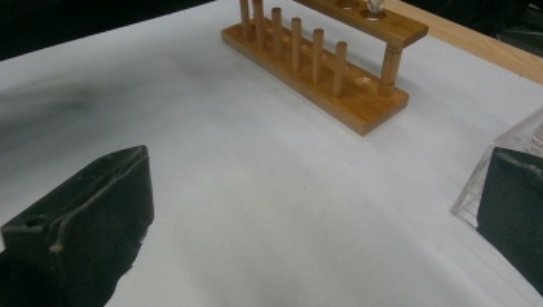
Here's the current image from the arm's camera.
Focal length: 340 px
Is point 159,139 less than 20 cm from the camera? no
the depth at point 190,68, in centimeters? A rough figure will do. about 40 cm
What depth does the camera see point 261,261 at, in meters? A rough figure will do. about 0.23 m
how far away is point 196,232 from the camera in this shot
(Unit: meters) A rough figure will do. about 0.25 m
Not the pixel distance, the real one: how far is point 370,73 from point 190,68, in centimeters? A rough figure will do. about 21 cm
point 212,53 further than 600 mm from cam no
